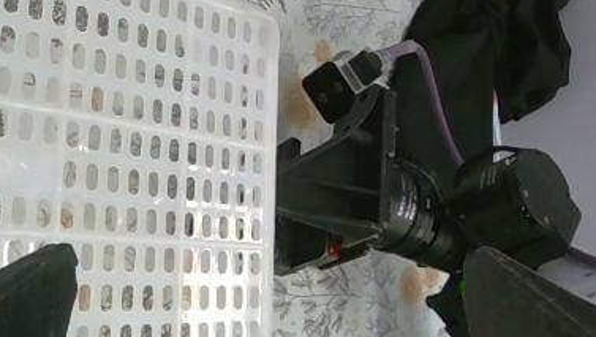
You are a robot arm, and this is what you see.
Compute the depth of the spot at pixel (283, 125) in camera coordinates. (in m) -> Approximately 0.532 meters.
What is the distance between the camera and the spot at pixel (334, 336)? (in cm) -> Close to 56.2 centimeters.
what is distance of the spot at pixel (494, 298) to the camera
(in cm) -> The spot at pixel (494, 298) sits about 13.0 centimeters away.
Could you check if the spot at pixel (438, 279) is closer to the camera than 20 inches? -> no
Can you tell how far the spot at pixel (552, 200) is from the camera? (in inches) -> Looks like 17.3 inches.
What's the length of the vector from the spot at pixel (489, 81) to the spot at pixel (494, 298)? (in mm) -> 689 millimeters
